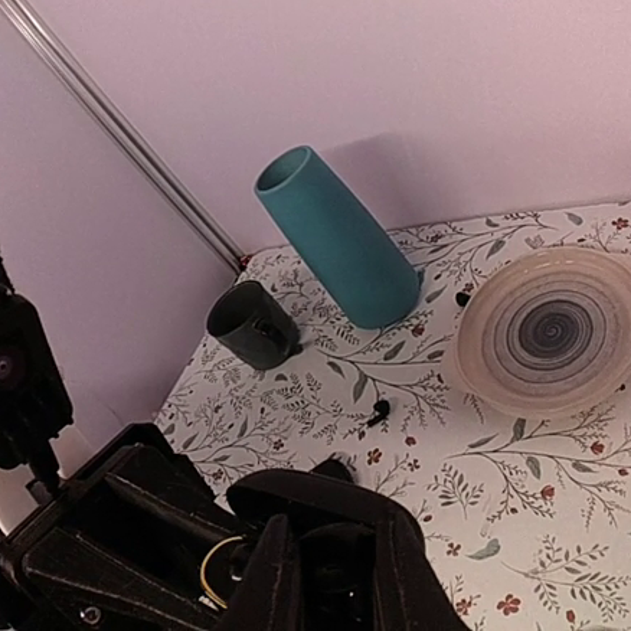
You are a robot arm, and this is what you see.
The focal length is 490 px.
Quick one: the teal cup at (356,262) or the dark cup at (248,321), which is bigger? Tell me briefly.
the teal cup
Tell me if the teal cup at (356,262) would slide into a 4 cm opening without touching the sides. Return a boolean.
false
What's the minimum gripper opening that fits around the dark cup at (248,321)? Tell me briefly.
About 8.0 cm, judging by the image.
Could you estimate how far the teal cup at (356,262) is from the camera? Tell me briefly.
I'd say 50.7 cm.
